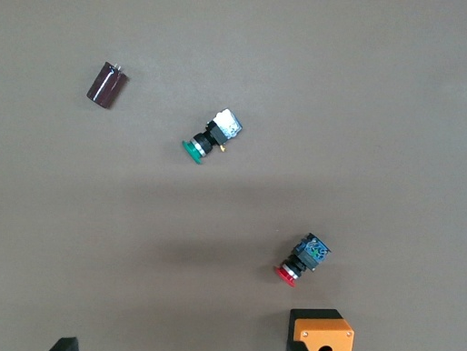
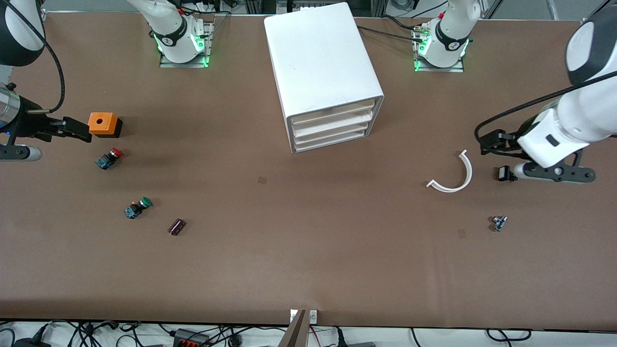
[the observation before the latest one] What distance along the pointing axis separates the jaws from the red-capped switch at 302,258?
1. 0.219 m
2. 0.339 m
2
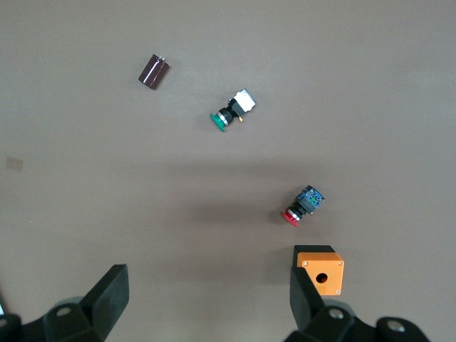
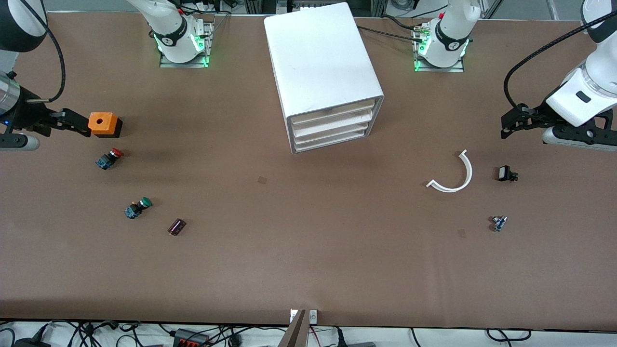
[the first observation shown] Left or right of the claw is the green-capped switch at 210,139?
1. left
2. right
2
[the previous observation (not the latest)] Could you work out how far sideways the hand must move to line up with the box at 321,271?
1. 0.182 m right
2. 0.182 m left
1
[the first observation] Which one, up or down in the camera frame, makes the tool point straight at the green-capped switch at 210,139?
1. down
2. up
2
